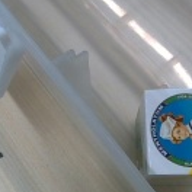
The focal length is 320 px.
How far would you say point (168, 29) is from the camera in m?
0.277

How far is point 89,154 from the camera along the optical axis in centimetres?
23.1

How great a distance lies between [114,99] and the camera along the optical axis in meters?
0.250

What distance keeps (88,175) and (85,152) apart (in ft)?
0.055

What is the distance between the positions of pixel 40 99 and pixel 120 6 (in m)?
0.115

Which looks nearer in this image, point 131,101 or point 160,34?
point 131,101

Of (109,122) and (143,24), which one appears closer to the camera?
(109,122)

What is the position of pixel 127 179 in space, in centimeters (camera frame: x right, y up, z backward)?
(2.1, -5.8, -22.1)

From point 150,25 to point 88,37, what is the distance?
56 millimetres

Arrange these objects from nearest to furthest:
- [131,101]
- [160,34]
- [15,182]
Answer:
1. [15,182]
2. [131,101]
3. [160,34]

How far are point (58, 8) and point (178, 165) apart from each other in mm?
199

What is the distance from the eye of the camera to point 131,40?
0.897 feet

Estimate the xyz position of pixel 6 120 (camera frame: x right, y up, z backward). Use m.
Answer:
(-0.070, -0.019, -0.246)

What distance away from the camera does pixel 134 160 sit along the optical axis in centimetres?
22.7

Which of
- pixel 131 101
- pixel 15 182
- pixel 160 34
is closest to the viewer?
pixel 15 182

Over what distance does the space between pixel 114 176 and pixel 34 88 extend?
0.313 ft

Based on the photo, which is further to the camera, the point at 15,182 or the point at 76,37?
the point at 76,37

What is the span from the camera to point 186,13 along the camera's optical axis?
283mm

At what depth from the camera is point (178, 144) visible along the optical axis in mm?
153

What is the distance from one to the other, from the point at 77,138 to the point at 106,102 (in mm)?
37

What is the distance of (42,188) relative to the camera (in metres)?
0.222

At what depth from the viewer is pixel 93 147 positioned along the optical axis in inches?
9.17

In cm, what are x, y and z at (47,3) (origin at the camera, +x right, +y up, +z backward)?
(-4.6, 8.8, -29.7)
